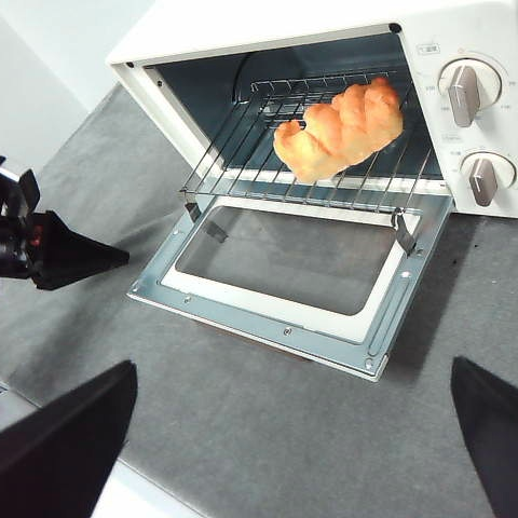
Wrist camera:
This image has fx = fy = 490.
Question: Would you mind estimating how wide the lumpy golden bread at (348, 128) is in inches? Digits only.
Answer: 2.1

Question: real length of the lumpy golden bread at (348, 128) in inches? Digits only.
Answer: 4.0

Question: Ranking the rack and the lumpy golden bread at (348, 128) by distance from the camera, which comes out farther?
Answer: rack

